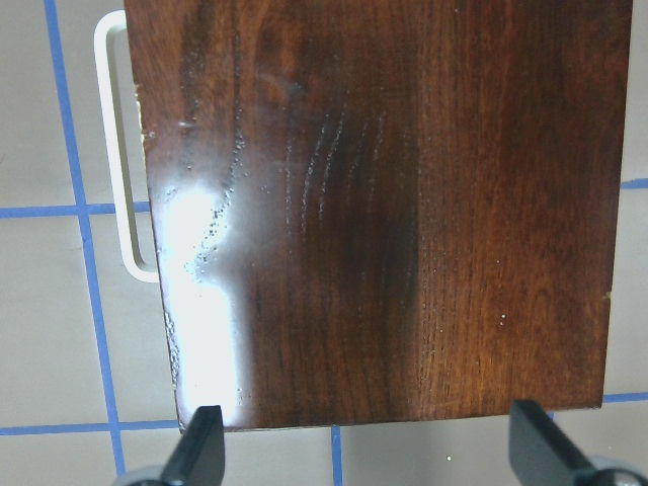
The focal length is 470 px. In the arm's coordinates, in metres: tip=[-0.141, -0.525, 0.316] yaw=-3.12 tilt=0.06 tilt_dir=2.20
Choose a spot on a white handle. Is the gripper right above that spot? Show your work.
White handle: pixel (113, 22)
Spot straight below the gripper: (342, 312)
Error right in the image ≈ -0.143 m
Error up in the image ≈ 0.179 m
Image right, in the arm's axes = (cos(yaw), sin(yaw)) = (cos(-3.12), sin(-3.12)) = (-1.000, -0.022)
Image up, in the arm's axes = (-sin(yaw), cos(yaw)) = (0.022, -1.000)
Move = error right × image right + error up × image up = -0.143 × (-1.000, -0.022) + 0.179 × (0.022, -1.000) = (0.147, -0.176) m
New position = tip + move = (-0.141, -0.525) + (0.147, -0.176) = (0.006, -0.701) m
Length of the move = √(0.147² + (-0.176)²) = 0.229 m
Lined up (within 0.02 m)? 0.229 ≥ 0.02, so no
